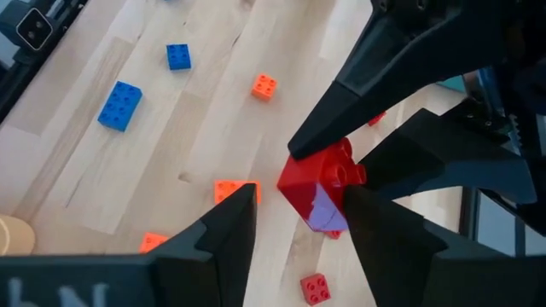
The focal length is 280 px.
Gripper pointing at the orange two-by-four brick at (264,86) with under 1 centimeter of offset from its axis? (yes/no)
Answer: No.
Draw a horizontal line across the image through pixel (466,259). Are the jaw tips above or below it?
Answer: Above.
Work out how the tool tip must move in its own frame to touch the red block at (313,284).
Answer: Right by 47 millimeters, down by 255 millimeters and forward by 202 millimeters.
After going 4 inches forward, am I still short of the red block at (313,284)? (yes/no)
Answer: Yes.
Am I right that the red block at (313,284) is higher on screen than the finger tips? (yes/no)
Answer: No.
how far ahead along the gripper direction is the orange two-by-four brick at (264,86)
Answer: 362 millimeters.
